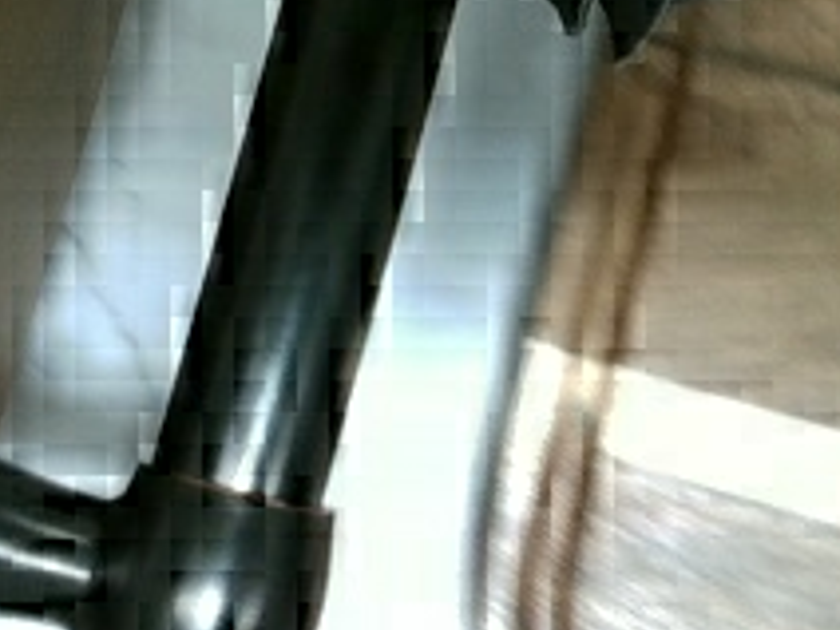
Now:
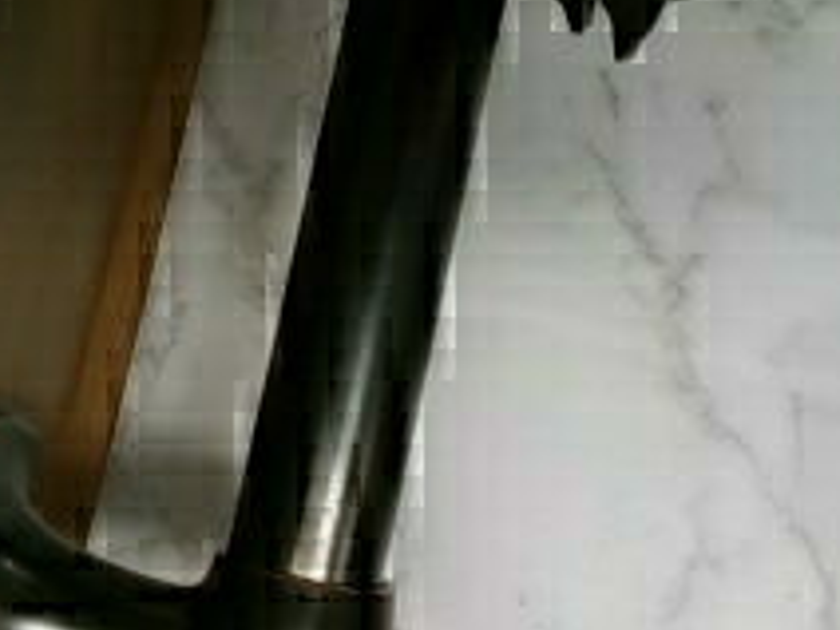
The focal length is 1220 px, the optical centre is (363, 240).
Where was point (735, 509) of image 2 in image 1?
[58, 316]
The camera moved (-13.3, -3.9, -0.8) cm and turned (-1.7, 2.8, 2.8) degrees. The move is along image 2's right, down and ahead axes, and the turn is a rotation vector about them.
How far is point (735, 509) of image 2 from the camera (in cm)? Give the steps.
Match in image 1: (58, 316)
Lens distortion: small
With the camera's turn undone = (58, 316) rotated by (1.7, -2.8, -2.8) degrees = (-2, 297)
Parallax in x = -2 − 735 = -737 px
Pixels from centre = -2 − 363 = -365 px
Depth = (focal length × move right − pixels from centre × move ahead) / parallax = (1220 × (-13.3) − (-365) × (-0.8)) / (-737) = (-16226 − 292) / (-737) = -16518 / (-737) = 22.4 cm
